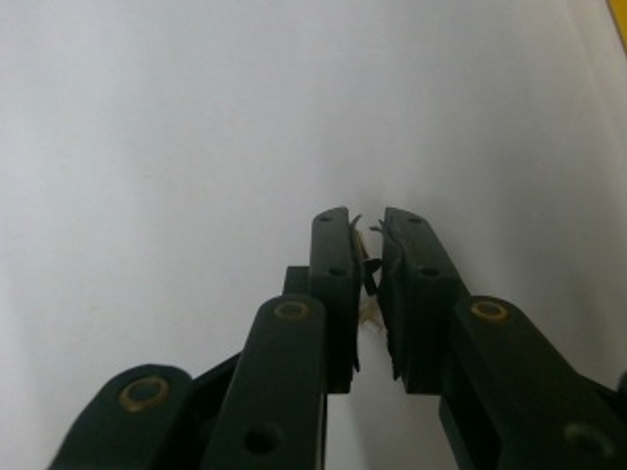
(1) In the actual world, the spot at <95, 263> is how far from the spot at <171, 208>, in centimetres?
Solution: about 3.0cm
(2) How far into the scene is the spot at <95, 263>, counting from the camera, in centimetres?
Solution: about 13.9cm
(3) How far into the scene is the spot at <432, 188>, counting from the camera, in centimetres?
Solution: about 13.0cm
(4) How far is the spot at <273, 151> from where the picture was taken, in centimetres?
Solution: about 13.4cm
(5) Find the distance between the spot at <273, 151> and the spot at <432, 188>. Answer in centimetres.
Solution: about 5.1cm
